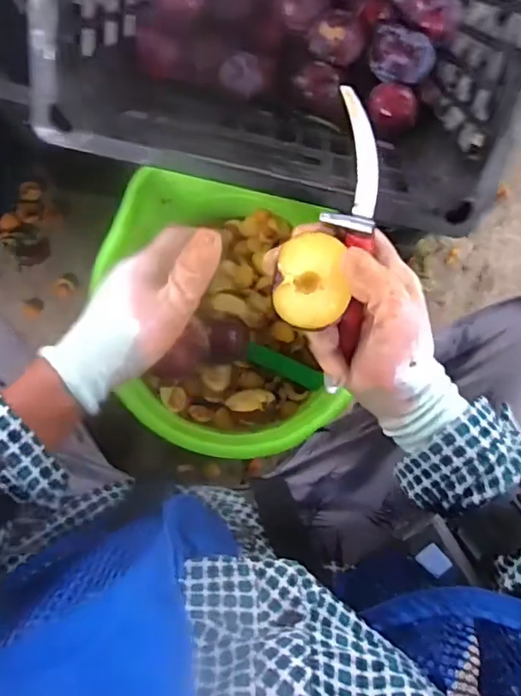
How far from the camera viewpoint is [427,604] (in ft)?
1.186

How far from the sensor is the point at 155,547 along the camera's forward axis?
0.960 ft

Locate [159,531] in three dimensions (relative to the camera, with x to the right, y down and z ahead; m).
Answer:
(-0.054, 0.098, 0.296)

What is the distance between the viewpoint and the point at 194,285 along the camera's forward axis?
0.365 m

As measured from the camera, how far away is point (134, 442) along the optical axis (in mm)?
795

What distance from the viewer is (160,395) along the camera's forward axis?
0.587m

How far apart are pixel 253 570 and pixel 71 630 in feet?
0.383

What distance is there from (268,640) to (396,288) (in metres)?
0.205

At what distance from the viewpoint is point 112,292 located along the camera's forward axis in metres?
0.386

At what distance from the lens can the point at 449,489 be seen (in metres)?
0.364

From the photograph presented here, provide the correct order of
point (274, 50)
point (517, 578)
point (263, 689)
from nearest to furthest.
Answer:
point (263, 689) → point (517, 578) → point (274, 50)

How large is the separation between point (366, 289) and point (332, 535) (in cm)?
22.8

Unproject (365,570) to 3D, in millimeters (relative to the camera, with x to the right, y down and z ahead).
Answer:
(83, 176, 440)

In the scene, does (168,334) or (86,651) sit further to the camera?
(168,334)

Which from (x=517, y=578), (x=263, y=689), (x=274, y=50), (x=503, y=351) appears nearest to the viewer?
(x=263, y=689)

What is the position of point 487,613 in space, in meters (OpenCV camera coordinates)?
(0.141, 0.164, 0.343)

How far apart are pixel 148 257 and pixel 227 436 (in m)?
0.225

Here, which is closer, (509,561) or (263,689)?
(263,689)

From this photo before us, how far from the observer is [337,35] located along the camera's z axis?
533mm

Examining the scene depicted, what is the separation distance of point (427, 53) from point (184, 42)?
228 mm

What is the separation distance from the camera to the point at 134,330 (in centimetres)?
36.8

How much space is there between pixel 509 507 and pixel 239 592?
0.580 feet

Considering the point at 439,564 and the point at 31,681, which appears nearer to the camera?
the point at 31,681
